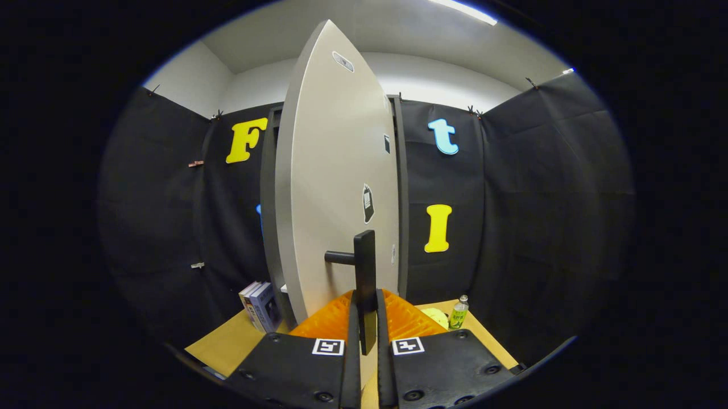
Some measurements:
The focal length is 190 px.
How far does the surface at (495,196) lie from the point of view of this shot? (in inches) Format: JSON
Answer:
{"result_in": 37.3}
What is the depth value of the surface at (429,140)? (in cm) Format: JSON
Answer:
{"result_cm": 97.1}
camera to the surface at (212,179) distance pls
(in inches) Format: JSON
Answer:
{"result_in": 29.9}
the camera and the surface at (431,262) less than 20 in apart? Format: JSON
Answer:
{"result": false}
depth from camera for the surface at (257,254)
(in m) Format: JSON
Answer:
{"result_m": 0.815}
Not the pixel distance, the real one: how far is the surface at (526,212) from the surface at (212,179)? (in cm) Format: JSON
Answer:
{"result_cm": 169.6}
